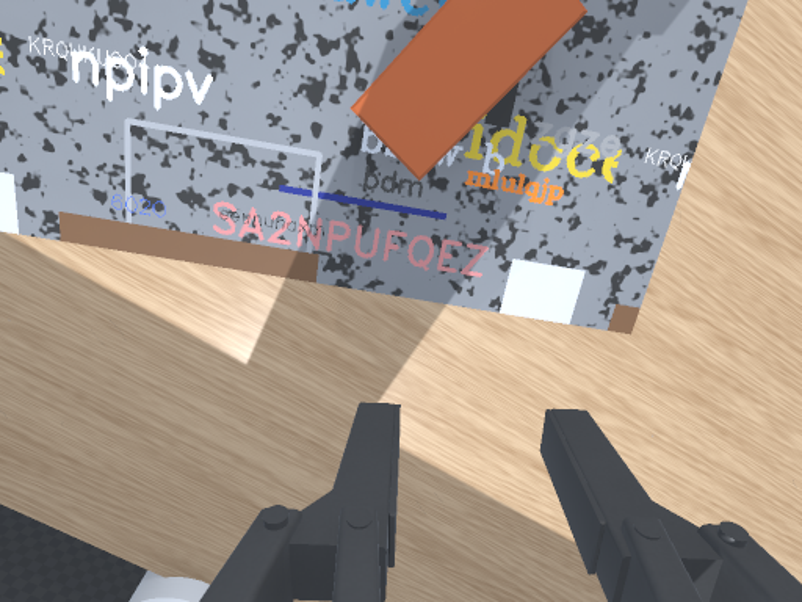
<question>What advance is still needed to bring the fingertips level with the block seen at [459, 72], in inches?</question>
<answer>About 4.6 inches.</answer>
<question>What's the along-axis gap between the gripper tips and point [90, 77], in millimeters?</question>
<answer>About 164 millimeters.</answer>
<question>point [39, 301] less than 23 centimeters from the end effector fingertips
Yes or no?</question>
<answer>No.</answer>
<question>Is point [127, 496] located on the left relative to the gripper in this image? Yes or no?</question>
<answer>Yes.</answer>
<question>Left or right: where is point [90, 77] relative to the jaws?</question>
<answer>Left.</answer>
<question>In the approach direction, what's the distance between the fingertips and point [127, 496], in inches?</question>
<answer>About 6.3 inches.</answer>
